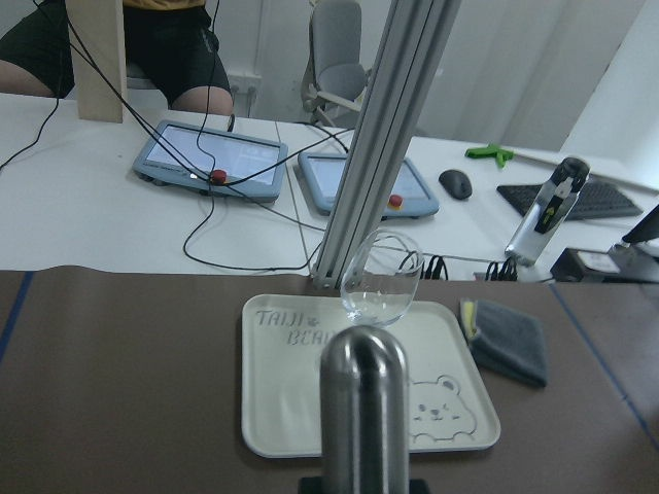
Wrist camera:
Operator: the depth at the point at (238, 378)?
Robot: It's about 55.5 cm away.
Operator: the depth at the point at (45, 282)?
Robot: It's about 59.5 cm away.
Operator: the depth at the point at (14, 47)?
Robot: It's about 115.6 cm away.
